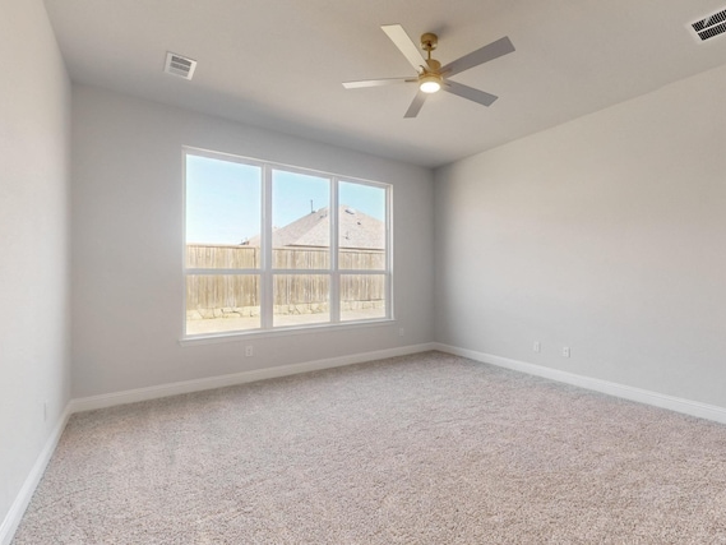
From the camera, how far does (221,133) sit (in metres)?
3.98

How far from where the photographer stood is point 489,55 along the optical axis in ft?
7.20

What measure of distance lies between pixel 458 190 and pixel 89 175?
4247 mm

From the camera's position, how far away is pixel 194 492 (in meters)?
2.06

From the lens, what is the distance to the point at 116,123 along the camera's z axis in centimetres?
344

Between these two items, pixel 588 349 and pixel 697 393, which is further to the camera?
pixel 588 349

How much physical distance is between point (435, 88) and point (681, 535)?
280 centimetres

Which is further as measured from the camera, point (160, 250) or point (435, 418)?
point (160, 250)

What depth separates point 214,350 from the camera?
154 inches

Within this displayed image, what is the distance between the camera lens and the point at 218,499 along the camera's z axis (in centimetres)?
199

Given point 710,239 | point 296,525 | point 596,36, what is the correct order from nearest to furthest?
point 296,525
point 596,36
point 710,239

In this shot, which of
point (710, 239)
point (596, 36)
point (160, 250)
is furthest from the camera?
point (160, 250)

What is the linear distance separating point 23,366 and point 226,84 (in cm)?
252

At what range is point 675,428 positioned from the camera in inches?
110

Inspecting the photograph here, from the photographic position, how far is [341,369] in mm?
4563

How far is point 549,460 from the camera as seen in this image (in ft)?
7.67

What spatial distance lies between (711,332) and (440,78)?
2957 mm

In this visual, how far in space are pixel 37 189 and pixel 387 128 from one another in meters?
3.10

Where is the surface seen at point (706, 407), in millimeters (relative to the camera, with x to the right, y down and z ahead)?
(2801, 1103, 2978)

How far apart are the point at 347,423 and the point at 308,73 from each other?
112 inches

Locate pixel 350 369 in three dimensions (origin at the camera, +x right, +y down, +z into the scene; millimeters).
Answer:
(-152, 1183, 4568)

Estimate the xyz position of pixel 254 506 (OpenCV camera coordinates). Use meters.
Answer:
(-0.55, 1.20, 1.93)

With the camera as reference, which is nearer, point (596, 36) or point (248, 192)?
point (596, 36)
